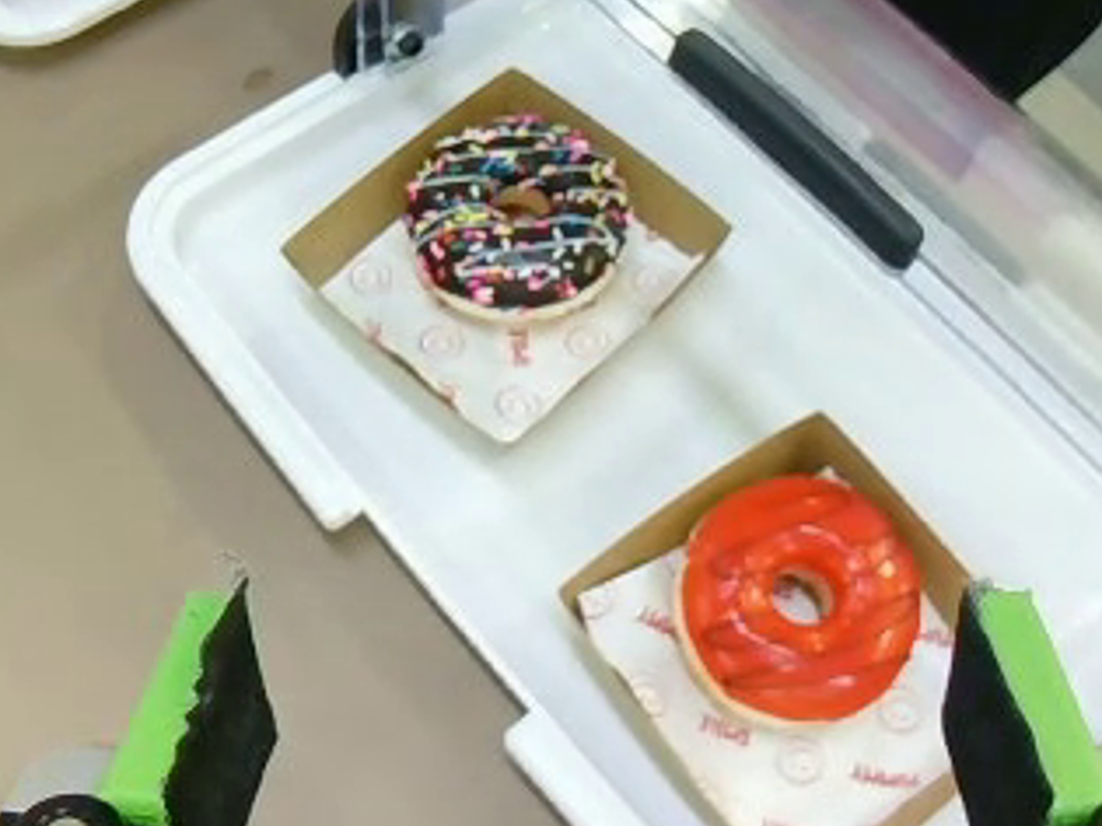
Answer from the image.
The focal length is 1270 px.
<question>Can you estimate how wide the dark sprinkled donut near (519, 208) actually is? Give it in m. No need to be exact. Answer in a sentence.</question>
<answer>From the image, the width of the dark sprinkled donut near (519, 208) is estimated at 0.09 meters.</answer>
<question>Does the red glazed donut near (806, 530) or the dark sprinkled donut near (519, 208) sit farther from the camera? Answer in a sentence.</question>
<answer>Of the red glazed donut near (806, 530) and the dark sprinkled donut near (519, 208), the one farther from the camera is the dark sprinkled donut.</answer>
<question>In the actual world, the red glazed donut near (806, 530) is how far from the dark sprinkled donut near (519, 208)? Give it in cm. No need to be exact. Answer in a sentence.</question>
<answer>Taking depth into account, the red glazed donut near (806, 530) and the dark sprinkled donut near (519, 208) are 18 centimeters apart.</answer>
